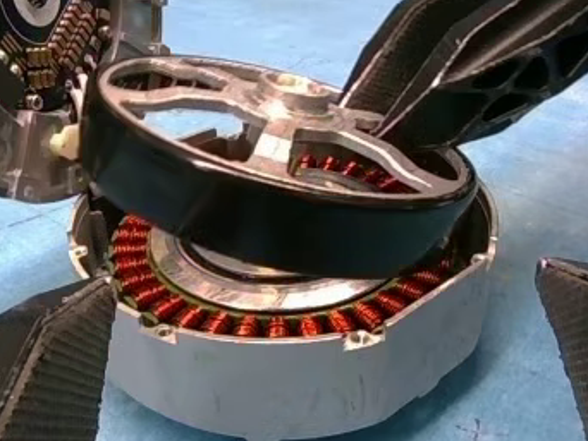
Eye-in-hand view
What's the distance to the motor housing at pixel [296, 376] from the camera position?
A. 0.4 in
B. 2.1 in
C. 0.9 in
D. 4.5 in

D

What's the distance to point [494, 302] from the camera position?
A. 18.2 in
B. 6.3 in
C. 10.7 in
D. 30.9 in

B

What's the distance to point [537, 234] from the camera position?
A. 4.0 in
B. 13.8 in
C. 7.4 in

C

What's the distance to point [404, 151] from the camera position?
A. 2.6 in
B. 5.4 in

B

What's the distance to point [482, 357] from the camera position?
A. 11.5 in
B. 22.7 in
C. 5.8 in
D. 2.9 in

C

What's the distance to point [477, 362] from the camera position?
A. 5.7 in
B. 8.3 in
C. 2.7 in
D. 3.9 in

A

